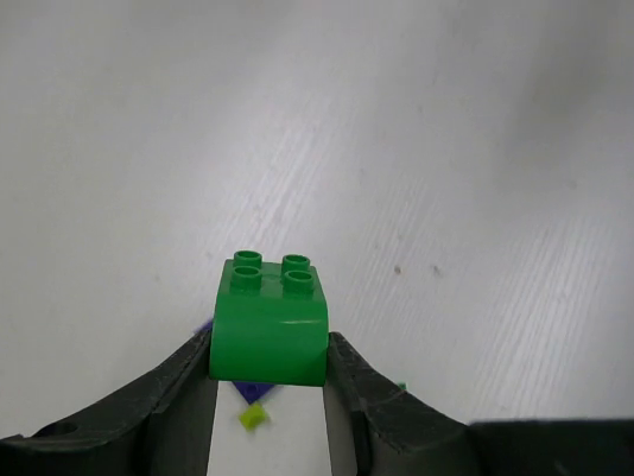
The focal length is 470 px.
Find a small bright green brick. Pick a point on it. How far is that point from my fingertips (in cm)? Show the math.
Where the fingertips would meet: pixel (268, 342), depth: about 14.9 cm
Small bright green brick: pixel (272, 315), depth: about 12.8 cm
Ahead = object depth - fingertip depth = 12.8 - 14.9 = -2.1 cm
Right of the fingertips: about 0.2 cm
Down from the fingertips: about -1.0 cm
Distance = sqrt(ahead^2 + right^2 + down^2) = sqrt((-2.1)^2 + 0.2^2 + (-1.0)^2) = 2.3 cm
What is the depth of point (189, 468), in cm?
10.2
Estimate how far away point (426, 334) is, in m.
0.32
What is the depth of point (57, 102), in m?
0.38
